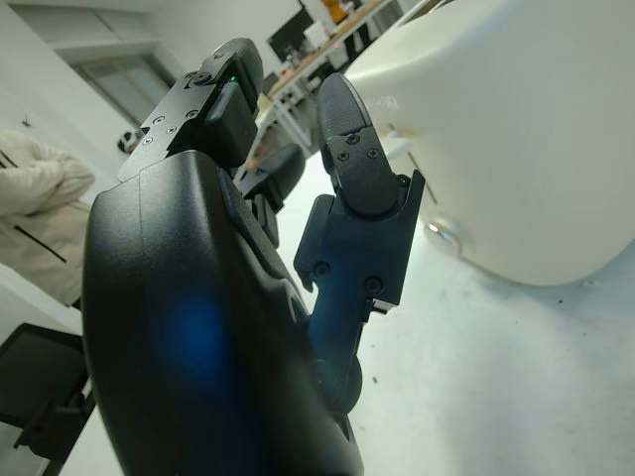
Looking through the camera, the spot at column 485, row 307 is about 8.3 inches away.
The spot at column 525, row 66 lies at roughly 4.6 inches from the camera.
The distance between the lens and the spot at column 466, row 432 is 6.6 inches.
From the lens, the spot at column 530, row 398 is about 6.3 inches away.
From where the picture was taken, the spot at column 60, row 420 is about 32.2 inches away.
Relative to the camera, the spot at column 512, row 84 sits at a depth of 4.7 inches.
